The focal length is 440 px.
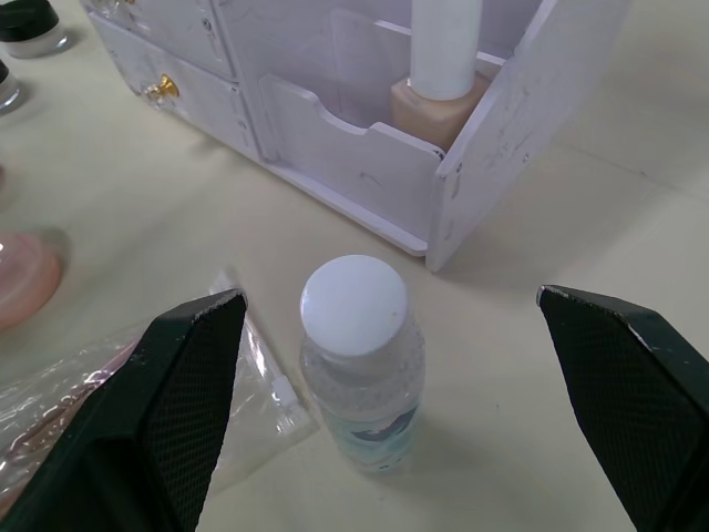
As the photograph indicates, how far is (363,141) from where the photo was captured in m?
0.187

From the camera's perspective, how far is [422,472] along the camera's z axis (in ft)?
0.529

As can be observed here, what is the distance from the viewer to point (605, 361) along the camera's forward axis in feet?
0.252

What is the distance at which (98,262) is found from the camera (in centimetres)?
23.5

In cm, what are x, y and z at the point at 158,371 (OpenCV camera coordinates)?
(-2.8, 1.6, 6.3)

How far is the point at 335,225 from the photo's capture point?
0.237 m

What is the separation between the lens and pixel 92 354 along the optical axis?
202 mm

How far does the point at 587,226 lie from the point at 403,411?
16.1 cm

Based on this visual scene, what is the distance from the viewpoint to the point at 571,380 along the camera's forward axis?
0.297ft

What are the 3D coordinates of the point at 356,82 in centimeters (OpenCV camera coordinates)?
(0.1, -9.8, 23.9)

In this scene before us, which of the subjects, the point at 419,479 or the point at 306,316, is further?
the point at 419,479

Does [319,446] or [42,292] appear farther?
[42,292]

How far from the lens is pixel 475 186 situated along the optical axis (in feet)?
0.631

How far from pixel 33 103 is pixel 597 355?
40.8 centimetres

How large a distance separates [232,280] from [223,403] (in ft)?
0.463

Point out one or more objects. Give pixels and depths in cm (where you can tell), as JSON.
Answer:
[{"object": "black compact", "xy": [23, 23], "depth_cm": 35.9}, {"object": "clear bottle", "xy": [361, 360]}]

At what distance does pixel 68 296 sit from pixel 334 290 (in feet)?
0.650

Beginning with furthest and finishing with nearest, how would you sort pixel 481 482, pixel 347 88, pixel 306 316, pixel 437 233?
pixel 347 88, pixel 437 233, pixel 481 482, pixel 306 316
